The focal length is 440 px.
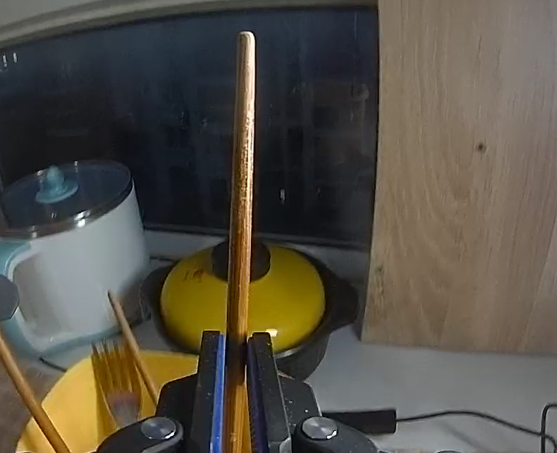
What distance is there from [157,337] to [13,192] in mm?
235

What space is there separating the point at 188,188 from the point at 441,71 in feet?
1.151

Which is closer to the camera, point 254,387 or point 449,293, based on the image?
point 254,387

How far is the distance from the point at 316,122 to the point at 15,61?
1.424 feet

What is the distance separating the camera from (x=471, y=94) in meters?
0.320

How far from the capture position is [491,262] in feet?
1.211

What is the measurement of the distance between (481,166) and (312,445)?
0.326 m

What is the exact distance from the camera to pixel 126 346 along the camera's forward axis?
0.756 ft

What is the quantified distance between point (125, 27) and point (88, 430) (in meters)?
0.436

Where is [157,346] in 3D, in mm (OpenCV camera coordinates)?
(-125, 126, 432)

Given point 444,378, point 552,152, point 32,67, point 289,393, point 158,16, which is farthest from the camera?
point 32,67

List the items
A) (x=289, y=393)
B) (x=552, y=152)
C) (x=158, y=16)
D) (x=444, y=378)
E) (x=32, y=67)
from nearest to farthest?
(x=289, y=393)
(x=552, y=152)
(x=444, y=378)
(x=158, y=16)
(x=32, y=67)

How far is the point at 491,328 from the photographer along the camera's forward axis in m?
0.394

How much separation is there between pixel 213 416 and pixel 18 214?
389 millimetres

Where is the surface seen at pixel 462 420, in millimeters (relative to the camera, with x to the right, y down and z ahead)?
(169, 170, 337)

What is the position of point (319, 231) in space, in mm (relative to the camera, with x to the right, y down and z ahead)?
(51, 7, 541)

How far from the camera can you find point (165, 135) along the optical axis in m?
0.521

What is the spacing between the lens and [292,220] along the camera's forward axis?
1.777ft

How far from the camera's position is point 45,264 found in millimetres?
362

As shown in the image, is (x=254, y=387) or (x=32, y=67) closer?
(x=254, y=387)

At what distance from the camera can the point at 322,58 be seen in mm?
434

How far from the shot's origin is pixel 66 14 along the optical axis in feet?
1.330

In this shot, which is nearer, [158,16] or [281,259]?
[281,259]
